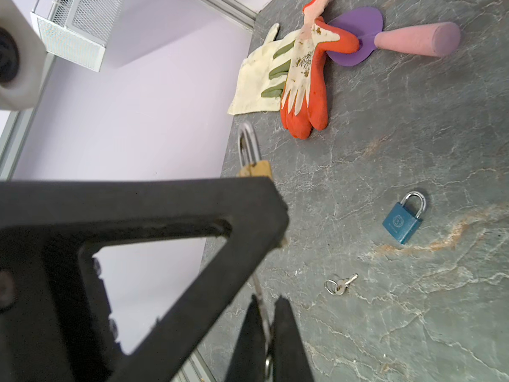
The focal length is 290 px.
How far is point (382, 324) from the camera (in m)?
0.249
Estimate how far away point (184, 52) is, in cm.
68.9
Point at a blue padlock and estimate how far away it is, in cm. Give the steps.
Pixel: (402, 223)
Opposite edges: (391, 235), (423, 195)
Size in the image = sqrt((423 - 391)^2 + (235 - 195)^2) = 51 px
True size: about 4.3 cm
Depth = focal length * true size / size in the image = 290 * 4.3 / 51 = 24.5 cm
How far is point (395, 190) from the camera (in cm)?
27.2
